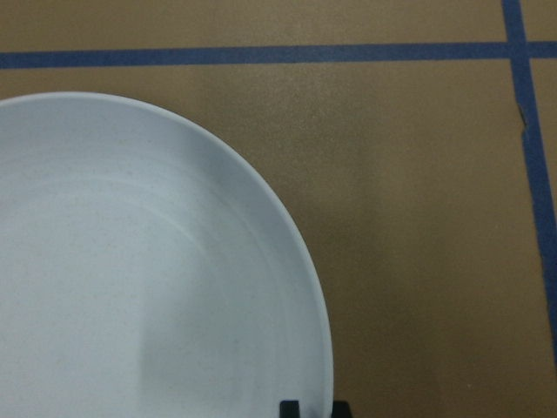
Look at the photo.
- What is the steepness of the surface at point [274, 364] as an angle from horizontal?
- 28 degrees
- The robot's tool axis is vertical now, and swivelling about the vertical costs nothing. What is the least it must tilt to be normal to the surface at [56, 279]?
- 2 degrees
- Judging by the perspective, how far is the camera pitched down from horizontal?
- 76 degrees
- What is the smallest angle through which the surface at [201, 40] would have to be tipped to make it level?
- 0 degrees
